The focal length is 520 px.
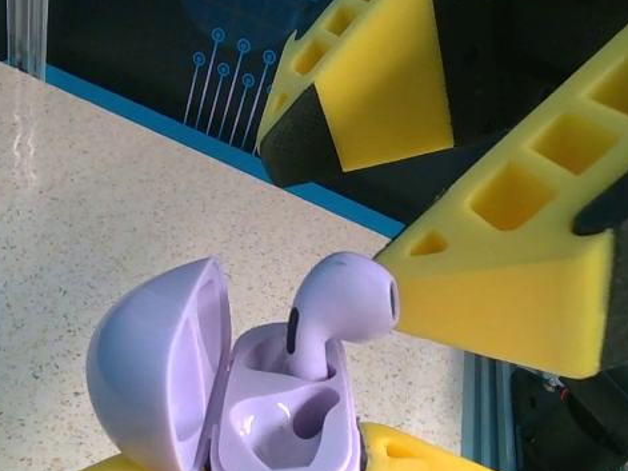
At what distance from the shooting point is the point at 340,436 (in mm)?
69

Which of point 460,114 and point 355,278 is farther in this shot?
point 460,114

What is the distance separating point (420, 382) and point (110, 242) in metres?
0.32

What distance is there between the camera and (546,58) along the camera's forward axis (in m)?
0.14

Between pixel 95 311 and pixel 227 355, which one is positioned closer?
pixel 227 355

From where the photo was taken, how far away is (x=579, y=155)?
0.277 ft

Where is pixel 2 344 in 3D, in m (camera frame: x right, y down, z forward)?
(-0.227, 0.079, 0.359)

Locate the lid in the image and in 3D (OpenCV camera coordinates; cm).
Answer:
(152, 368), at (-1.9, 1.6, 6.0)

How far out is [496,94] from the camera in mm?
159

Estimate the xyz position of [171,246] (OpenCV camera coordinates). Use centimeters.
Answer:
(-14.3, 1.1, 51.3)

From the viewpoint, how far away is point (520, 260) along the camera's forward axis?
0.251 ft

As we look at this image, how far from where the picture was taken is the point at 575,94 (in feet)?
0.28

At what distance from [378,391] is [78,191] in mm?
362

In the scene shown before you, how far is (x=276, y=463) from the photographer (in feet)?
0.23

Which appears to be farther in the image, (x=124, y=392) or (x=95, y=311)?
(x=95, y=311)

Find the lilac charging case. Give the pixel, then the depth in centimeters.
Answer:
[286,458], 7.1 centimeters

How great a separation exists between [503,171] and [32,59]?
2.688 feet

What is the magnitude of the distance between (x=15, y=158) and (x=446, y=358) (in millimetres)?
496

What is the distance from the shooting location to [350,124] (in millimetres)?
140
